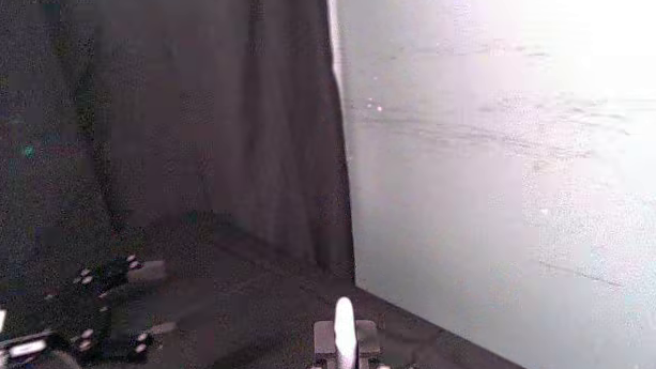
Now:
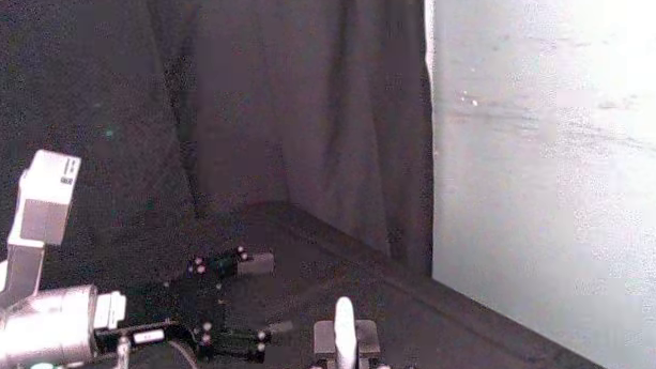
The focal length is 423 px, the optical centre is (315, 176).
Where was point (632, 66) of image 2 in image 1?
[503, 73]
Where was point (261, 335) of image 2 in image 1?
[142, 337]
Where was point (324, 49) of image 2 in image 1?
[236, 61]
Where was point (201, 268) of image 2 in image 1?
[88, 279]
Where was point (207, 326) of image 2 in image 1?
[87, 333]
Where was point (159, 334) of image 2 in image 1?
[39, 345]
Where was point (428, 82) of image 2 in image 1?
[337, 91]
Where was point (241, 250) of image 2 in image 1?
[131, 259]
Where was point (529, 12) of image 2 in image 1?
[418, 25]
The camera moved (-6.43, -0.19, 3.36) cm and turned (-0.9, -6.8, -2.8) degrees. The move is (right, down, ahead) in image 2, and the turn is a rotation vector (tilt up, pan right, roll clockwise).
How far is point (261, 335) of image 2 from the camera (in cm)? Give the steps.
Same point in image 1: (142, 337)
Lens distortion: small
Corrected for the turn = (142, 337) rotated by (0.9, 6.8, 2.8) degrees = (192, 316)
Shift in x = 192 - 261 = -69 px
Pixels from centre = 192 - 315 = -123 px
Depth = (focal length × move right - pixels from centre × move ahead) / shift = (423 × (-6.43) - (-123) × 3.36) / (-69) = (-2719.89 - (-413.28)) / (-69) = -2306.61 / (-69) = 33.4 cm
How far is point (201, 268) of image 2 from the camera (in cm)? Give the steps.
Same point in image 1: (88, 279)
Lens distortion: small
Corrected for the turn = (88, 279) rotated by (0.9, 6.8, 2.8) degrees = (145, 257)
Shift in x = 145 - 201 = -56 px
Pixels from centre = 145 - 315 = -170 px
Depth = (focal length × move right - pixels from centre × move ahead) / shift = (423 × (-6.43) - (-170) × 3.36) / (-56) = (-2719.89 - (-571.2)) / (-56) = -2148.69 / (-56) = 38.4 cm
